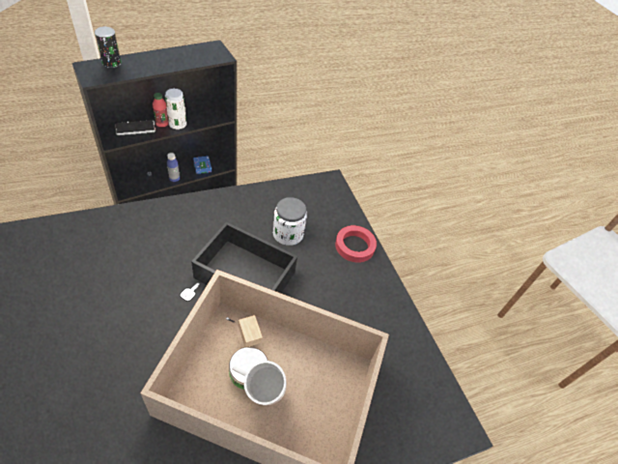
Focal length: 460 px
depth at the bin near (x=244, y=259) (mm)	1197
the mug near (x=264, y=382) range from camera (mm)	953
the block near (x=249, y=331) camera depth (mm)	998
